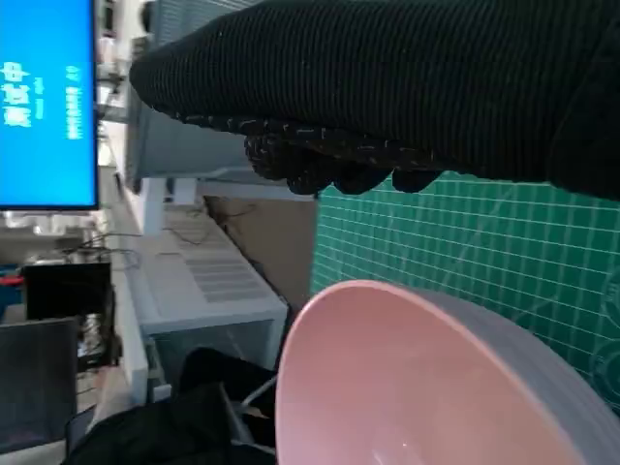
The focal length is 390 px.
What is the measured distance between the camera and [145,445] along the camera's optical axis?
1175 mm

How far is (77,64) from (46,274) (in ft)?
4.283

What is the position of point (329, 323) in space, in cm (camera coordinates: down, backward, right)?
(4.7, -20.1, 1.1)

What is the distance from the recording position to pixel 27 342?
175.7 centimetres

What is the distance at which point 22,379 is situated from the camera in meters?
1.794

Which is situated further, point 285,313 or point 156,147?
point 285,313

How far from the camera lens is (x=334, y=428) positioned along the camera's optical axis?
0.228 m

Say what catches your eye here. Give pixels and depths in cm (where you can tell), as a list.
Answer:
- mat (466, 252)
- bowl (417, 388)
- blue screen (46, 102): 105.8 cm

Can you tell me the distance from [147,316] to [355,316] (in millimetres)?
1757

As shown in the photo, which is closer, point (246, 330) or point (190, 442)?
point (190, 442)

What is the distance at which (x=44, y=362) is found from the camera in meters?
1.809

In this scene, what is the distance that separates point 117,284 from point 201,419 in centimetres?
94.2

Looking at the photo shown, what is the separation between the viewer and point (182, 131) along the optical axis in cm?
86.9

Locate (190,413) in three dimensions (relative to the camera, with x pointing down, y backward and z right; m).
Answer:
(0.603, -1.285, -0.392)

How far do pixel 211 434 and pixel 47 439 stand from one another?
123.3cm

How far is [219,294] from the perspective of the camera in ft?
6.856

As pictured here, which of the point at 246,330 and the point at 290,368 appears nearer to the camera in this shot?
the point at 290,368

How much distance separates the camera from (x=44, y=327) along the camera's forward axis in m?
1.767
